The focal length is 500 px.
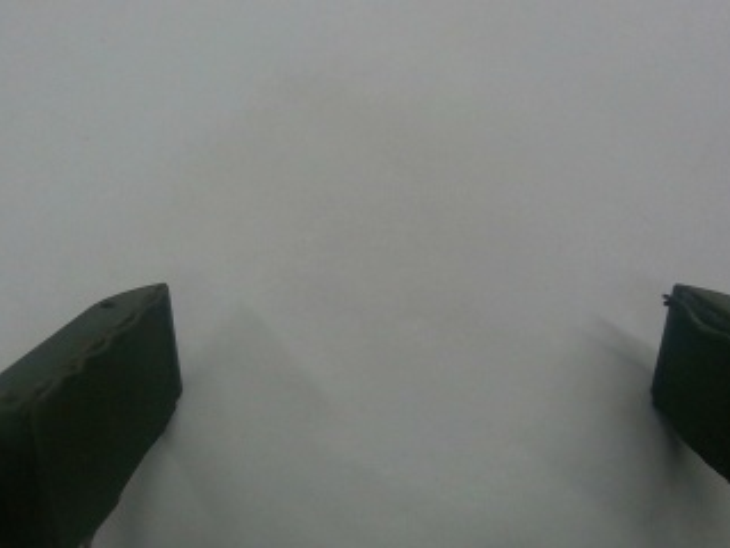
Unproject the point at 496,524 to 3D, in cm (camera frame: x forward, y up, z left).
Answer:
(8.6, -4.4, -2.3)

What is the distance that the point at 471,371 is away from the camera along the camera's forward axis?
98 mm

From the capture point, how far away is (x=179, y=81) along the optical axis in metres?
0.134

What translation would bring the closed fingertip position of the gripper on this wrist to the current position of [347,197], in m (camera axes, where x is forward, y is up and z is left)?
(0.004, 0.024, 0.014)

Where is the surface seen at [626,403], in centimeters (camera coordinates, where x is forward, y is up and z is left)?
(9.5, -2.5, -5.0)

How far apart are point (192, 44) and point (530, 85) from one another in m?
0.094

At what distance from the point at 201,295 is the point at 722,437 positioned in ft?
0.311

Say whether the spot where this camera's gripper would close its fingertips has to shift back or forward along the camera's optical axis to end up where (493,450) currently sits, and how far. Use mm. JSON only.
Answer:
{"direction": "back", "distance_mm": 21}

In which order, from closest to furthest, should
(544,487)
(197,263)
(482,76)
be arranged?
(544,487) < (197,263) < (482,76)

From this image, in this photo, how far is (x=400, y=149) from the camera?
0.401ft

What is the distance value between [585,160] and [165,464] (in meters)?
0.114

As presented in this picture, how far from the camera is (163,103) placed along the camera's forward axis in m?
0.130

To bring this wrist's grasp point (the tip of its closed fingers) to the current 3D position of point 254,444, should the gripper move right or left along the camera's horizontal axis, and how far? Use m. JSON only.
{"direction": "left", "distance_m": 0.031}

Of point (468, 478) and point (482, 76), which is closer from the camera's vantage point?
point (468, 478)

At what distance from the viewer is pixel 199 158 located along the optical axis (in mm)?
121

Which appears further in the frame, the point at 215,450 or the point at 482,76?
the point at 482,76

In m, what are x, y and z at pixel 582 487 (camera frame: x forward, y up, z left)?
(0.088, -0.038, -0.039)

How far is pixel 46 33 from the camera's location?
0.467ft

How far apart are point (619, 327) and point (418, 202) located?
0.051 meters

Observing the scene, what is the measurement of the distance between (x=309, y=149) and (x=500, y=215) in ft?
0.161

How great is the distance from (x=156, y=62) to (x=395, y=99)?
0.067 metres

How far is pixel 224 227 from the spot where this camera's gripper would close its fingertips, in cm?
4.5

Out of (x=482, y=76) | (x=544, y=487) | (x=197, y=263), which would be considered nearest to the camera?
(x=544, y=487)

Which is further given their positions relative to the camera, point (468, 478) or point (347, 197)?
point (347, 197)

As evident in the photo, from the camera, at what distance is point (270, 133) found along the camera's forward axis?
0.125m

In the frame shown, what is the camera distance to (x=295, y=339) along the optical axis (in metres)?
0.101

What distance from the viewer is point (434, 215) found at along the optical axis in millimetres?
114
